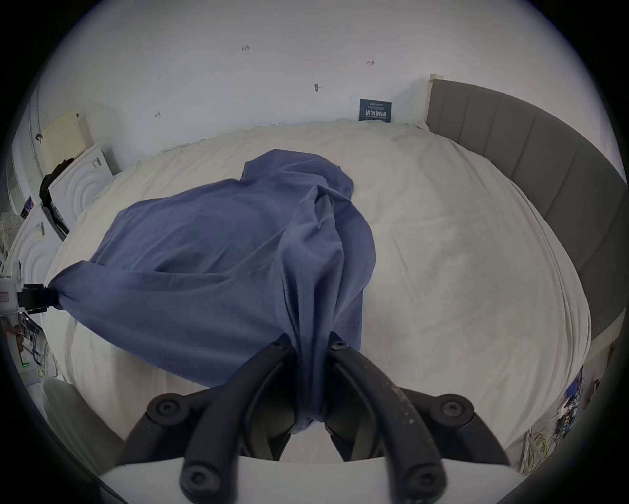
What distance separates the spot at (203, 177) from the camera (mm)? 385
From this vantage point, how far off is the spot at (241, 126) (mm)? 822
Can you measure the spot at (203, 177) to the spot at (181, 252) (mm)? 271
